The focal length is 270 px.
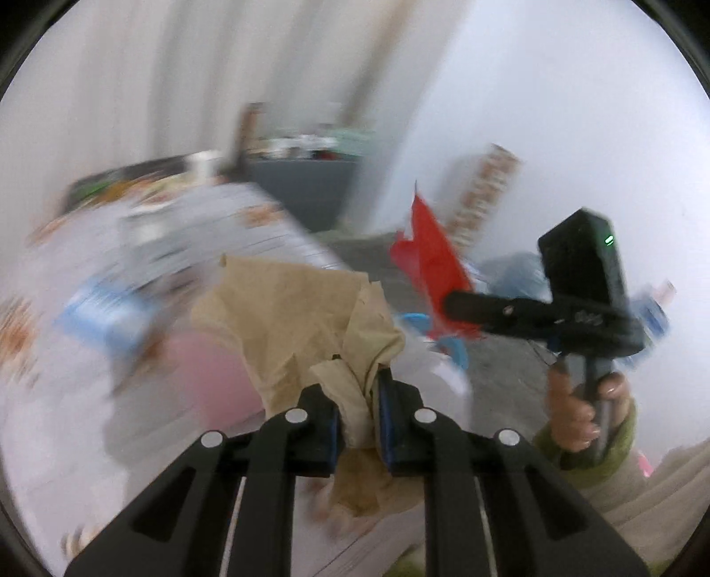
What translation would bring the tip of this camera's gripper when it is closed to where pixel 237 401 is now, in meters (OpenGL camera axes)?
(-0.113, -0.064, -0.104)

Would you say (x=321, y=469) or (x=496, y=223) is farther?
(x=496, y=223)

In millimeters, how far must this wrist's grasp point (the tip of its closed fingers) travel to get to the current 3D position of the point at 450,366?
265

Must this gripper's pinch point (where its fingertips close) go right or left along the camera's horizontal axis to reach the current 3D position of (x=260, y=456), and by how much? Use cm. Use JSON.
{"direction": "left", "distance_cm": 2.3}

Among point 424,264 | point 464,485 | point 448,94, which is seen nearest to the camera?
point 464,485

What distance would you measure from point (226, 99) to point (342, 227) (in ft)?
3.035

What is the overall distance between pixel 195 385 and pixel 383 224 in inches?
57.41

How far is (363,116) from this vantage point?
121.9 cm

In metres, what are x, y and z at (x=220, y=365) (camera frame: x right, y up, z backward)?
(-0.138, -0.069, -0.254)

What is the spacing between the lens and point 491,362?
3.693 ft

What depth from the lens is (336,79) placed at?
3.346 ft

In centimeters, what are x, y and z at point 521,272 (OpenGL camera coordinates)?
(90.6, 14.5, -128.0)

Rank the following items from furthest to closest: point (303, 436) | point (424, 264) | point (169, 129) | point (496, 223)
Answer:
point (496, 223) → point (169, 129) → point (424, 264) → point (303, 436)

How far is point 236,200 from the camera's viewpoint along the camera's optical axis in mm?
482

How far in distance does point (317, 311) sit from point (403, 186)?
145.2 centimetres

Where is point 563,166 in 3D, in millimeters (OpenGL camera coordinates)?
(1164, 741, -1051)

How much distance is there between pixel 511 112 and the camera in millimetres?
1125

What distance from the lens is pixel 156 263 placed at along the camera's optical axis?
31.1 cm

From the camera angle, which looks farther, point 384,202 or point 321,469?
point 384,202

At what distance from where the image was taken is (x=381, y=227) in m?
1.568

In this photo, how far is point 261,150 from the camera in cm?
89.7

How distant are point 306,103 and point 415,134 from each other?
0.548 metres

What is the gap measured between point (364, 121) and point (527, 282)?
1179mm

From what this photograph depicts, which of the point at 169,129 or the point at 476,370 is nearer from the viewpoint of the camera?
the point at 169,129

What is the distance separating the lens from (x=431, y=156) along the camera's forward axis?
134.6 centimetres

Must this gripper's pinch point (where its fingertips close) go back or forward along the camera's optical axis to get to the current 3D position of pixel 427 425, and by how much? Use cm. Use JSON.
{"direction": "back", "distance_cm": 6.3}

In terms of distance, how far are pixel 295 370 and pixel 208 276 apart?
285mm
